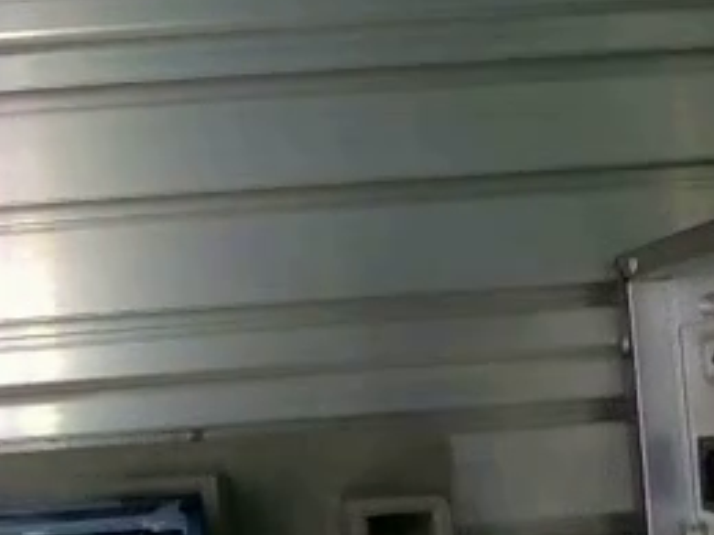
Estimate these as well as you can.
So how far away from us is the point at 15,138 in this picture? Use cm. Answer: 36.4
Report the depth value at the point at 221,190. Use cm. Answer: 37.1
Can you estimate how far the point at 295,6 is from the point at 591,429? Use cm. Answer: 17.7
